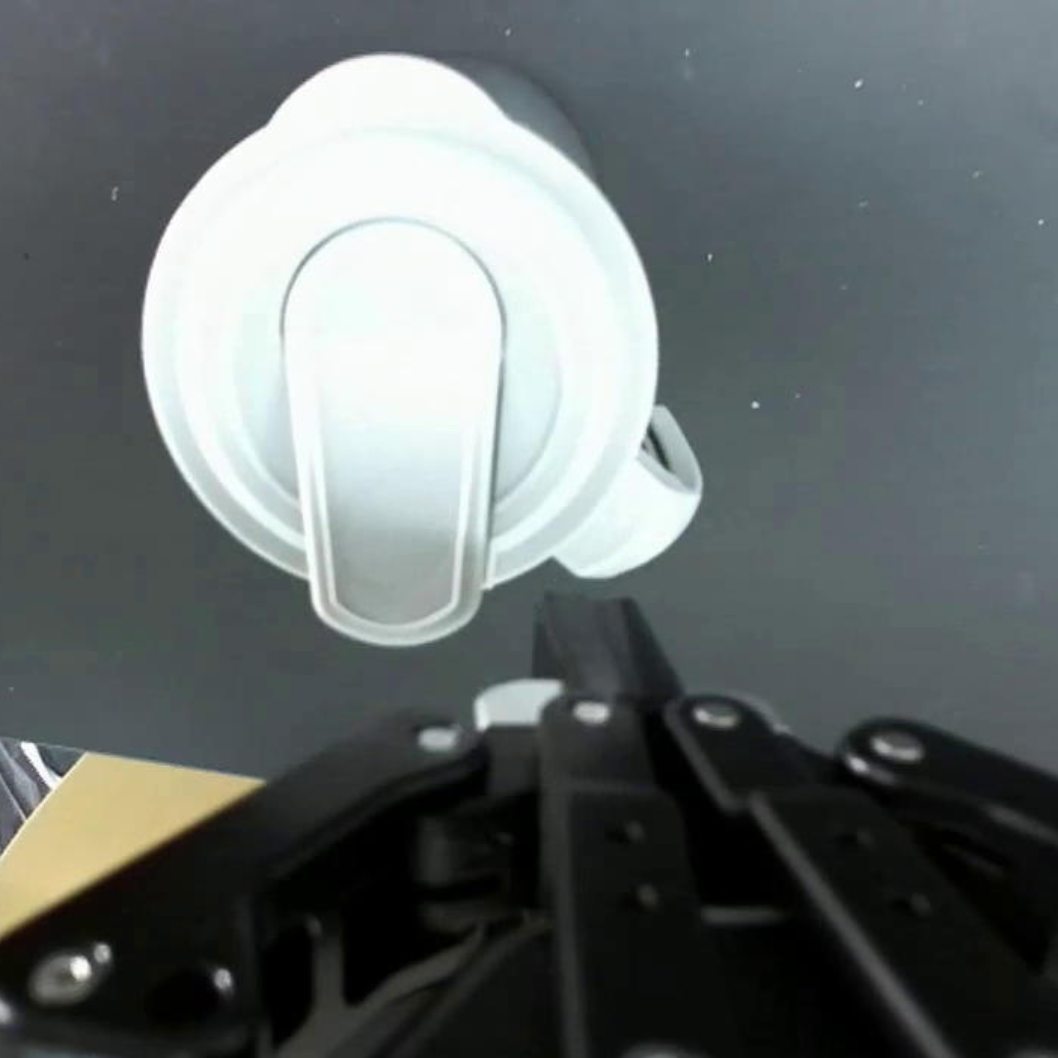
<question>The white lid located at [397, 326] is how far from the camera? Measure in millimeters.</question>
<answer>179</answer>
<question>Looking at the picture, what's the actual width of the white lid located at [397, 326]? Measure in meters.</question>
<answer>0.085</answer>
